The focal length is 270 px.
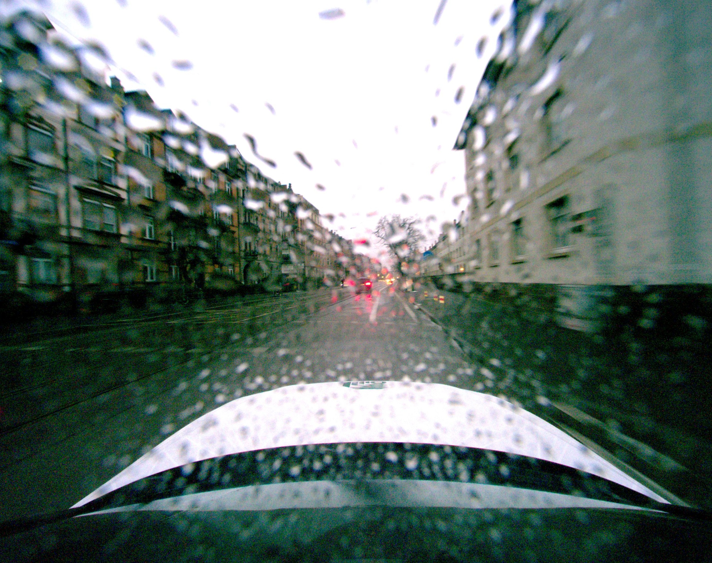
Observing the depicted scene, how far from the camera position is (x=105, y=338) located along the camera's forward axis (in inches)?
332

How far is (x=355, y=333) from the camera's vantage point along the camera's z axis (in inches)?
301

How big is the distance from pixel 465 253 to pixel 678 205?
40533 millimetres

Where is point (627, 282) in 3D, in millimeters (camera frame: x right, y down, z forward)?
(5672, 46, 5673)

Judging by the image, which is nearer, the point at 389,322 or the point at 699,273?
the point at 699,273

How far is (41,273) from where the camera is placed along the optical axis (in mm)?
16350

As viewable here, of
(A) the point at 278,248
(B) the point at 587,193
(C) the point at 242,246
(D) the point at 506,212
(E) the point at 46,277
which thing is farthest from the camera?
(A) the point at 278,248

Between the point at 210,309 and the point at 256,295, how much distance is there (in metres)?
6.59

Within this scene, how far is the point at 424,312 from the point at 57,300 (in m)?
20.5

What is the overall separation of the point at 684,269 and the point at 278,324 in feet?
34.6

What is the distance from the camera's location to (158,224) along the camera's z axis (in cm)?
2266

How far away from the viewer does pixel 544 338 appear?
608 cm

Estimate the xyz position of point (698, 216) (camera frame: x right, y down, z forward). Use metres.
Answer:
(6.56, -1.22, 5.18)

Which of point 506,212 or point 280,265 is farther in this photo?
point 280,265

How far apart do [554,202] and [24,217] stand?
26.4 meters

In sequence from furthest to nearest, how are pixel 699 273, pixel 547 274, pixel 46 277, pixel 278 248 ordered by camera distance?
pixel 278 248 > pixel 46 277 > pixel 547 274 > pixel 699 273

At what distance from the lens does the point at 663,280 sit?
5.43 meters

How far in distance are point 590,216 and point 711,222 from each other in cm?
184

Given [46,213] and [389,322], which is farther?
[46,213]

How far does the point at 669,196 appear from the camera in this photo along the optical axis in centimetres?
536

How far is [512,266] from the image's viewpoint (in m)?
11.0

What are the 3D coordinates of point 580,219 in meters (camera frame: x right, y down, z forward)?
(5.06, -1.38, 6.15)

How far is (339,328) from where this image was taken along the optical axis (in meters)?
8.40
